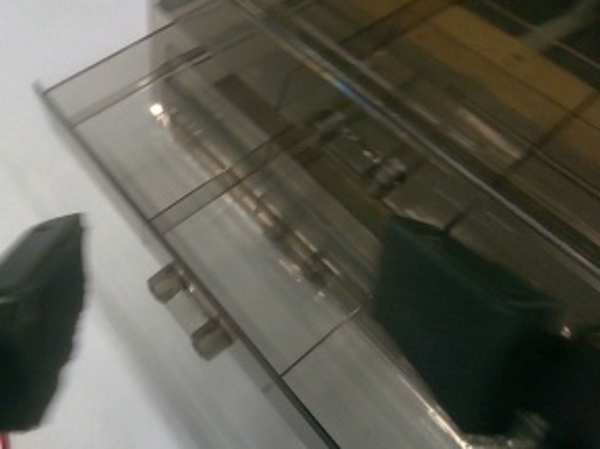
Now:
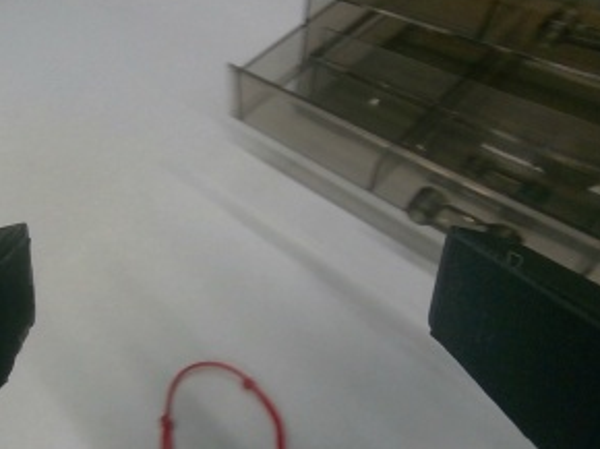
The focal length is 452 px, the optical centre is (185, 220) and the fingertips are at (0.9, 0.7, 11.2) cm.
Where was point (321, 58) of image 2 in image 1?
[170, 74]
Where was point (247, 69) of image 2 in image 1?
[50, 94]
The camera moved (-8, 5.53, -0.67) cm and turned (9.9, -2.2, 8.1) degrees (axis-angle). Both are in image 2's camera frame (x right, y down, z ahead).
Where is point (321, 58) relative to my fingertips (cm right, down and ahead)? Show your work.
Same point in image 1: (170, 74)
Lens distortion: small
Corrected for the turn = (170, 74) rotated by (-9.9, 2.2, -8.1) degrees = (173, 159)
Shift in x = 173 - 321 = -148 px
Pixels from centre = 173 - 185 = -12 px
Depth = (focal length × move right - pixels from centre × move ahead) / shift = (452 × (-8) - (-12) × (-0.67)) / (-148) = (-3616 - 8.04) / (-148) = -3624.04 / (-148) = 24.5 cm
Right of the camera = (x - centre x) × depth / focal length = (321 - 185) × 24.5 / 452 = 7.4 cm
Down from the camera = (y - centre y) × depth / focal length = (58 - 220) × 24.5 / 452 = -8.8 cm
Offset = (right, down, depth) - fingertips = (7.4, -8.8, 24.5) - (0.9, 0.7, 11.2) = (6.5, -9.5, 13.3) cm
Would closing now pinch that exact spot? no
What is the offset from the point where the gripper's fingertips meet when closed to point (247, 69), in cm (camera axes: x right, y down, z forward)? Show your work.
Same point in image 1: (50, 94)
Lens distortion: small
Corrected for the turn = (50, 94) rotated by (-9.9, 2.2, -8.1) degrees = (62, 194)
Shift in x = 62 - 247 = -185 px
Pixels from centre = 62 - 185 = -123 px
Depth = (focal length × move right - pixels from centre × move ahead) / shift = (452 × (-8) - (-123) × (-0.67)) / (-185) = (-3616 - 82.41) / (-185) = -3698.41 / (-185) = 20.0 cm
Right of the camera = (x - centre x) × depth / focal length = (247 - 185) × 20.0 / 452 = 2.7 cm
Down from the camera = (y - centre y) × depth / focal length = (69 - 220) × 20.0 / 452 = -6.7 cm
Offset = (right, down, depth) - fingertips = (2.7, -6.7, 20.0) - (0.9, 0.7, 11.2) = (1.8, -7.4, 8.8) cm
Would closing now pinch that exact spot? no
